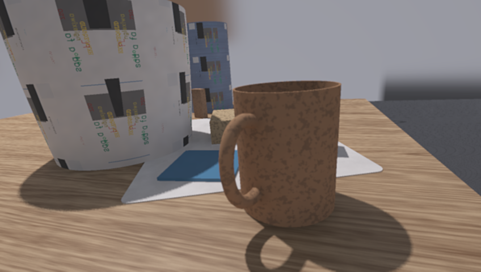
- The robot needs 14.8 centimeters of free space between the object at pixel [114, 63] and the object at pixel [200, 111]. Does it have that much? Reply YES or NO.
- NO
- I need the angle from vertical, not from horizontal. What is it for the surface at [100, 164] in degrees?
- 7 deg
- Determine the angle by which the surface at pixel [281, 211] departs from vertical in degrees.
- 0 deg
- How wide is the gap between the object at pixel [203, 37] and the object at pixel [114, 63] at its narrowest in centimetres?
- 13.7 centimeters
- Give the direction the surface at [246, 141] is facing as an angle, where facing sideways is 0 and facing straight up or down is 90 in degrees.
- 0 deg
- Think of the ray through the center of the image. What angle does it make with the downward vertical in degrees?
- 73 deg
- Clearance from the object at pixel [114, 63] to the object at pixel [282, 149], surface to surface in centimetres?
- 15.1 centimeters
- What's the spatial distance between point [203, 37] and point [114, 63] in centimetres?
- 35.6 centimeters
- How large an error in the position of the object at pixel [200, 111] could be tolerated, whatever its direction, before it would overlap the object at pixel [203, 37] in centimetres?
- 3.6 centimeters
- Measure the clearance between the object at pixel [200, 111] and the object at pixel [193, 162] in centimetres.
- 23.6 centimeters
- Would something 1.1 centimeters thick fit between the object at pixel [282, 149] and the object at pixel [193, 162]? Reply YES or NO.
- YES
